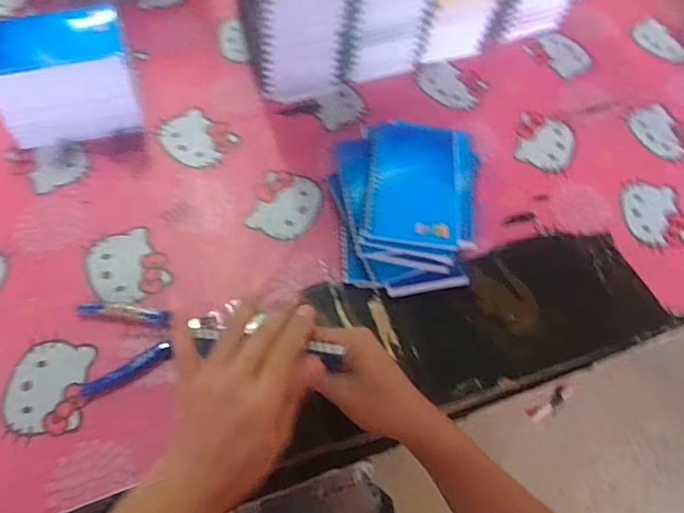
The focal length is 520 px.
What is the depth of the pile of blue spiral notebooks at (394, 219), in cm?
51.5
